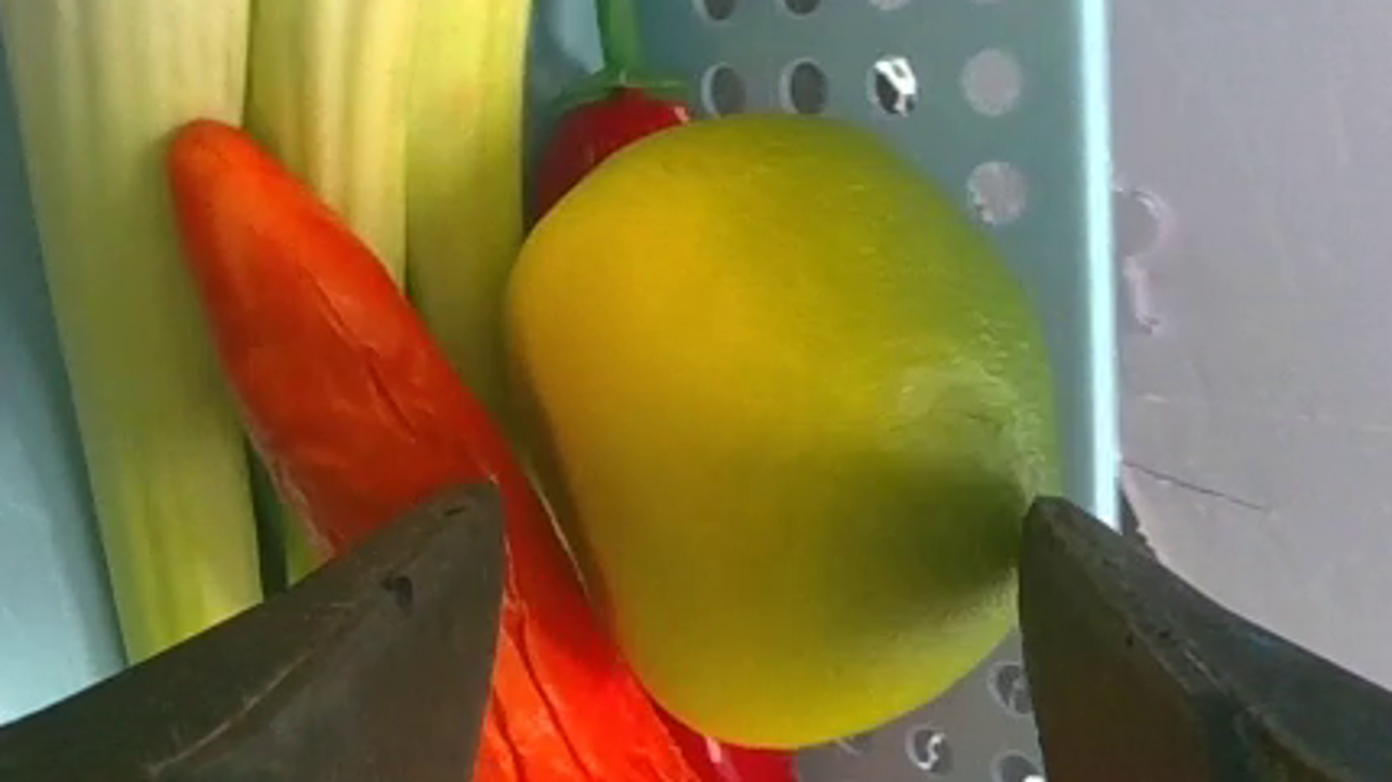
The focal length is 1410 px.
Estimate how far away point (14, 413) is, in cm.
16.2
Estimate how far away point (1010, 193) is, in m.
0.19
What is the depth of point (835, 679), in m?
0.15
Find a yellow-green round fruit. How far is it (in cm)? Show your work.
Pixel: (783, 381)
Endpoints: (690, 125), (909, 708)
Size in the image = √((909 − 690)² + (708 − 125)²) = 623 px
Real size ≈ 7.0 cm
Depth = focal length × real size ÷ size in the image = 1410 × 7.0 ÷ 623 = 15.8 cm
